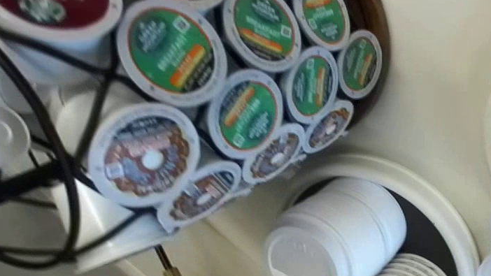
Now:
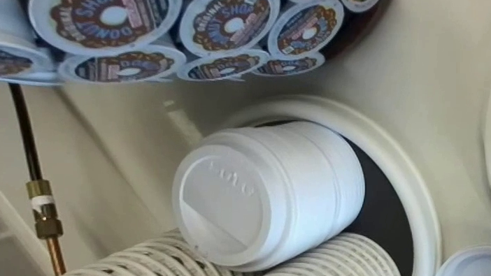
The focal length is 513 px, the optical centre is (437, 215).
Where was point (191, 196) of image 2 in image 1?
[277, 264]
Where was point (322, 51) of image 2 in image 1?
[345, 129]
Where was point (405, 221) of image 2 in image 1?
[441, 238]
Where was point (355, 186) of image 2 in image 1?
[395, 219]
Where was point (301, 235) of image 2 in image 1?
[363, 271]
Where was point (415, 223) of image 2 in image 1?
[449, 239]
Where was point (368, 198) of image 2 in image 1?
[409, 223]
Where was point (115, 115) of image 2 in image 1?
hidden
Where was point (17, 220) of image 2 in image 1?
out of view
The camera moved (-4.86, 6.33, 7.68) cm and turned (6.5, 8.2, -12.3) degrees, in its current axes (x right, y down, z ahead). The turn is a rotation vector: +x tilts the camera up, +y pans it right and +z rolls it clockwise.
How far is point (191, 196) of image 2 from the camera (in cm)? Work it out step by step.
In image 1: (277, 264)
Lens distortion: small
Without the rotation = (277, 264) rotated by (-6.5, -8.2, 12.3) degrees = (176, 282)
Parallax in y = 282 - 196 = 86 px
Pixels from centre = 282 - 215 = 67 px
Depth = (focal length * move down - pixels from centre * move ahead) / parallax = (513 * 6.33 - 67 * 7.68) / 86 = (3247.29 - 514.56) / 86 = 2732.73 / 86 = 31.8 cm
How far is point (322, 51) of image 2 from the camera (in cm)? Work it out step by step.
In image 1: (345, 129)
Lens distortion: small
Without the rotation = (345, 129) rotated by (-6.5, -8.2, 12.3) degrees = (284, 160)
Parallax in y = 160 - 51 = 109 px
Pixels from centre = 160 - 215 = -55 px
Depth = (focal length * move down - pixels from centre * move ahead) / parallax = (513 * 6.33 - (-55) * 7.68) / 109 = (3247.29 - (-422.4)) / 109 = 3669.69 / 109 = 33.7 cm
